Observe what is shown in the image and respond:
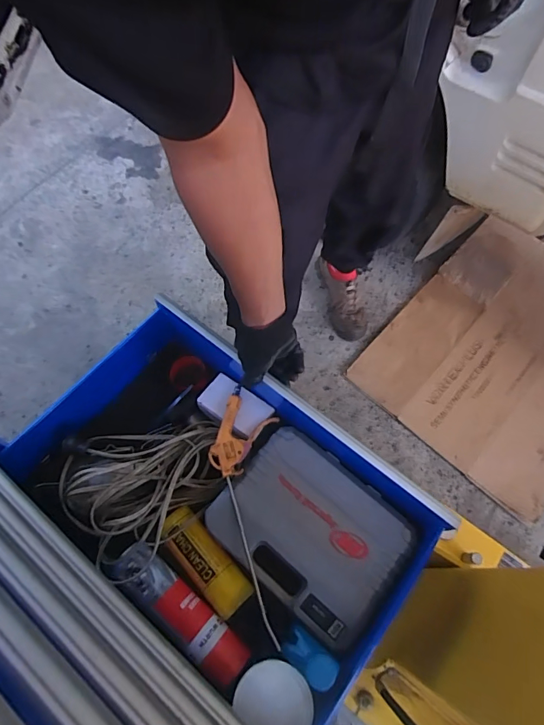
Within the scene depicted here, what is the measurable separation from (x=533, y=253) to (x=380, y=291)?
1.738ft

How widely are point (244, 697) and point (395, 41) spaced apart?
0.767 metres

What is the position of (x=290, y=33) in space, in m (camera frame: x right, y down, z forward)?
(0.016, -0.282, 0.371)

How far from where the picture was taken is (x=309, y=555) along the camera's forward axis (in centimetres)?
62.0

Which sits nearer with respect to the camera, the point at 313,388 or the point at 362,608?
the point at 362,608

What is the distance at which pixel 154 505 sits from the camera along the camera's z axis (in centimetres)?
64.4

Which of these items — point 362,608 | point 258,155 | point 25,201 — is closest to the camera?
point 258,155

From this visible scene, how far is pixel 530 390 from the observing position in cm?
119.8

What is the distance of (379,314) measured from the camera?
130.7cm

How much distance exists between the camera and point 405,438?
115.4 centimetres

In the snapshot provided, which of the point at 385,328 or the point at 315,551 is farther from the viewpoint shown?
the point at 385,328

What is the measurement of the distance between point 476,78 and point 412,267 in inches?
25.37

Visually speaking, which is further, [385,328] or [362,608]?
[385,328]

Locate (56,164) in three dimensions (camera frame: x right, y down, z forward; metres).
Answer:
(-0.776, -0.712, 1.558)

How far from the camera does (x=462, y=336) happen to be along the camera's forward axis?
126.8 cm

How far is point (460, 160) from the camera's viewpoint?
885mm

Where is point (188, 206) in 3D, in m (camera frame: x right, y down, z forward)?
(-0.081, -0.150, 0.416)

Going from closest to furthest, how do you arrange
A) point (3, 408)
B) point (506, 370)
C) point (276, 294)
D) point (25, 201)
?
point (276, 294) → point (3, 408) → point (506, 370) → point (25, 201)

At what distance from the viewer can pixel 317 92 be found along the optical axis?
17.37 inches

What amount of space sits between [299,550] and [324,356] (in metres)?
0.706

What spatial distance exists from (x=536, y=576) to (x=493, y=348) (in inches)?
30.01

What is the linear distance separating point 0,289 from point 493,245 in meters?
1.555

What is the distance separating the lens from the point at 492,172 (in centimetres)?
86.3
